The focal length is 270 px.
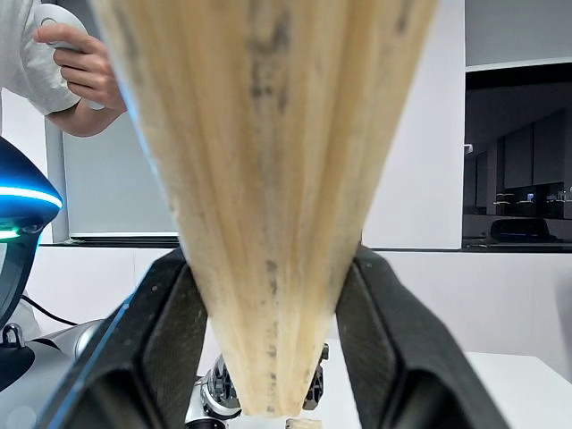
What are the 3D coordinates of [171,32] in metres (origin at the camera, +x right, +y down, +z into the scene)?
(-0.018, -0.034, 0.046)

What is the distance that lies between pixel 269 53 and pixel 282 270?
1.84 inches

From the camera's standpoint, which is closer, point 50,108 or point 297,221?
point 297,221

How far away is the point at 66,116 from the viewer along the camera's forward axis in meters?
0.43

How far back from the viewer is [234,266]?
6.9cm

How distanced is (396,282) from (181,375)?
5.7 centimetres

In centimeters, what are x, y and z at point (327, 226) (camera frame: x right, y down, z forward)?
(1.2, -0.1, 6.3)

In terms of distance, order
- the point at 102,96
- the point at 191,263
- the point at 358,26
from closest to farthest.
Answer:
the point at 358,26
the point at 191,263
the point at 102,96

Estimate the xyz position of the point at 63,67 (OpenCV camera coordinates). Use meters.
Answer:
(-0.297, -0.227, 0.373)

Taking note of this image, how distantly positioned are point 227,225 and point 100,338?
0.04 meters

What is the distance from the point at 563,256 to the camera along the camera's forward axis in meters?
1.18

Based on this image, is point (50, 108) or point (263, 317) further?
point (50, 108)

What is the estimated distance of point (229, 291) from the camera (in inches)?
2.96

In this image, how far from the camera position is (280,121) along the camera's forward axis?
53mm

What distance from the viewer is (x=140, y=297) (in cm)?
6.3

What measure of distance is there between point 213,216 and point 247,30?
0.116 ft

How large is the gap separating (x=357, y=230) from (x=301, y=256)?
0.01m

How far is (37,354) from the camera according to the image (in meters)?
0.25

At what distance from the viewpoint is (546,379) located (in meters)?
0.65

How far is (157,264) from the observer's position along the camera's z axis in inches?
2.84

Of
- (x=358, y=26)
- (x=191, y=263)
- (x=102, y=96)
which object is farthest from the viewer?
(x=102, y=96)

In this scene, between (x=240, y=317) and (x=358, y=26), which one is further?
(x=240, y=317)

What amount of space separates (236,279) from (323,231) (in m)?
0.03
